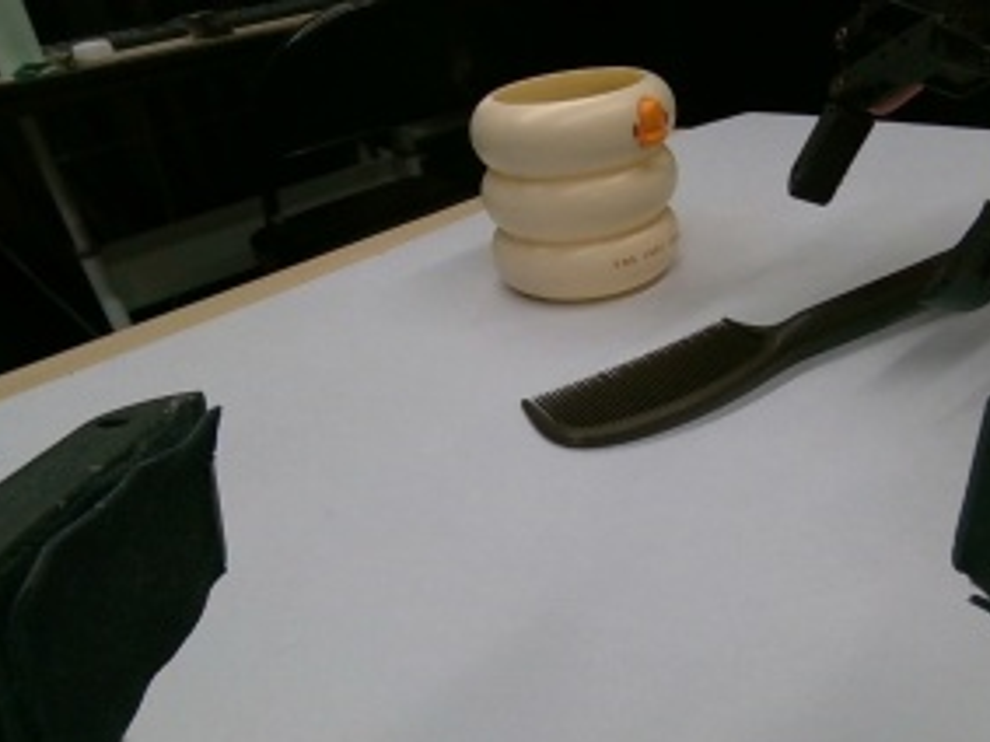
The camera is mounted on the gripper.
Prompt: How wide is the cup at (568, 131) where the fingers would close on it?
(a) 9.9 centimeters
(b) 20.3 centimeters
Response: (a) 9.9 centimeters

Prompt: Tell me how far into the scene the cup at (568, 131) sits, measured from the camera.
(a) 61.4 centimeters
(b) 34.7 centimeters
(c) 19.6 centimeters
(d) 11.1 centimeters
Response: (b) 34.7 centimeters

